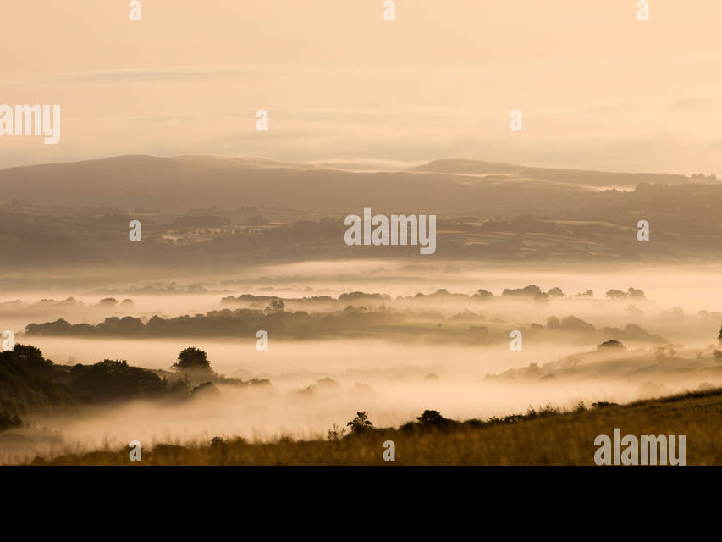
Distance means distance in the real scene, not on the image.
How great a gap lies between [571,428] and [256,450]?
32.8 ft

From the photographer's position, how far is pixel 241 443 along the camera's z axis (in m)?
27.2

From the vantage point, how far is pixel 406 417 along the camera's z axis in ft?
125

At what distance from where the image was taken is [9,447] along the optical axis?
70.2 m

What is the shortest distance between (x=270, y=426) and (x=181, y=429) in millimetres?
2637

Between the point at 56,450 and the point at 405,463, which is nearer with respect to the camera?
the point at 405,463

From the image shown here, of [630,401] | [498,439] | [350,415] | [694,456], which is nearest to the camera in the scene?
[694,456]

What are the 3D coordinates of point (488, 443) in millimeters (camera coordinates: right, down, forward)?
(3064, 4128, 23356)

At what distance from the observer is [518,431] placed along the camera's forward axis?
28.6 metres

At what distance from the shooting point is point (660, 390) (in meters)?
53.9

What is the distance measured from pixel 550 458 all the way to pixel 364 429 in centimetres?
1182

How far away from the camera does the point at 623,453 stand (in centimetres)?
2265

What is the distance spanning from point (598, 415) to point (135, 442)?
18073 mm

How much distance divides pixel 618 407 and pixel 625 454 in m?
20.2

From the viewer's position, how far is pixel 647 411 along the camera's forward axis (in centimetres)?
3812

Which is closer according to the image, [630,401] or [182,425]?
[182,425]

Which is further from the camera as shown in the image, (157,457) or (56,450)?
(56,450)

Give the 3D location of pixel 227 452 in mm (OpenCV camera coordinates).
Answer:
(-3200, 4351, 23544)

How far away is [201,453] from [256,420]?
8218mm

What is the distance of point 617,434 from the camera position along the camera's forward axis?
2407 centimetres

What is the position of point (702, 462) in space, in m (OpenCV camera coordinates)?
(6.80, 3.82, 19.27)

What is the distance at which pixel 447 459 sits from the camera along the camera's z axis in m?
20.8
